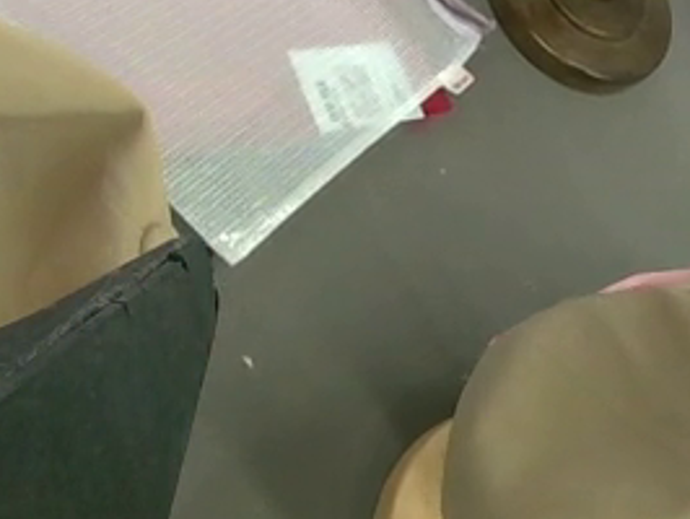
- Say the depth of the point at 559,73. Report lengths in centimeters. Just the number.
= 66.5
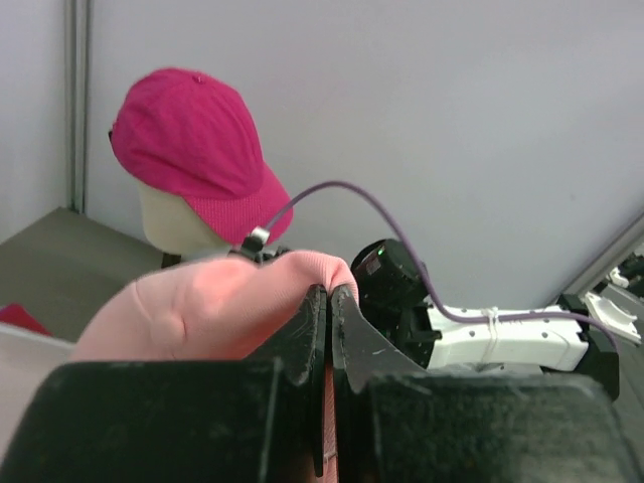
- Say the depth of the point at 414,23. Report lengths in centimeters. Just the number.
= 59.0
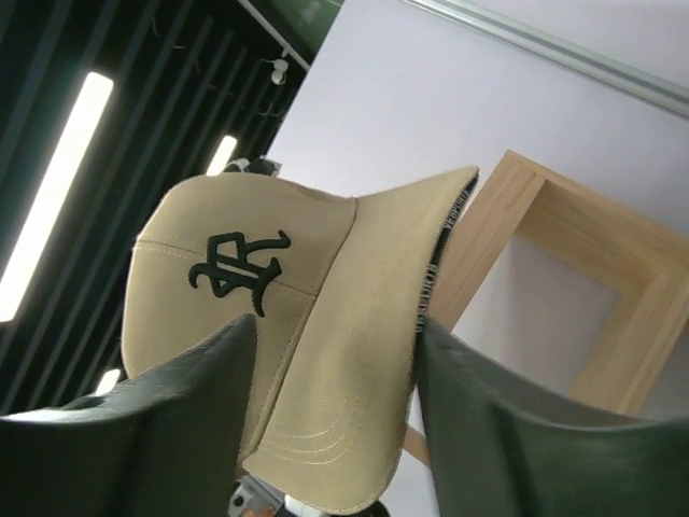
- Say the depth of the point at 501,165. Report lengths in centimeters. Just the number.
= 56.6
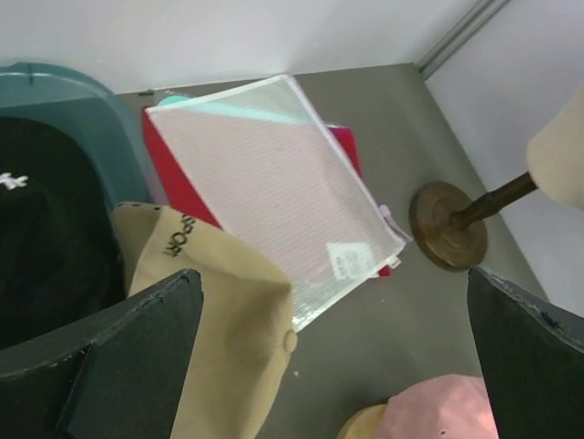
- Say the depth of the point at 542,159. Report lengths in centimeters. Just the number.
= 54.4
